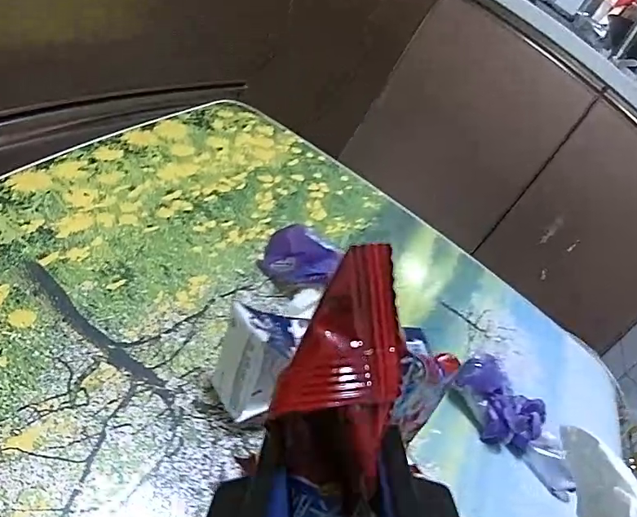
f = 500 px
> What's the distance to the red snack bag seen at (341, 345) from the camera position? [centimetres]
10.1 centimetres.
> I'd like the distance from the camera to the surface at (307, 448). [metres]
0.099 metres.
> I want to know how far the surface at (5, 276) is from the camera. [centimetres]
25.8 centimetres.
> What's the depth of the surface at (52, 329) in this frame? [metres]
0.249 metres.
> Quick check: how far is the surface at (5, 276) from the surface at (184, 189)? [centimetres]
17.9 centimetres.
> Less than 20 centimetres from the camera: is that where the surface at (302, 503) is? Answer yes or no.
Yes.
